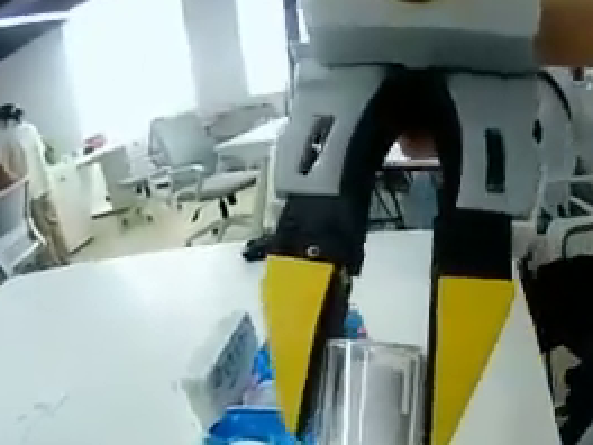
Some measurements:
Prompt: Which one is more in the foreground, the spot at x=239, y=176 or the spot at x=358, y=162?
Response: the spot at x=358, y=162

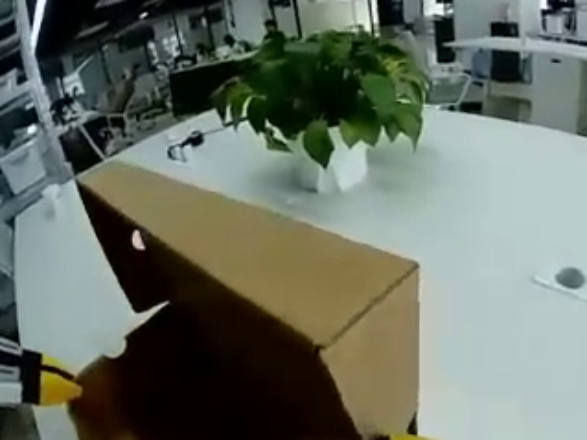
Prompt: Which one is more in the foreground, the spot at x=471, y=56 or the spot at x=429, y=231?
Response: the spot at x=429, y=231

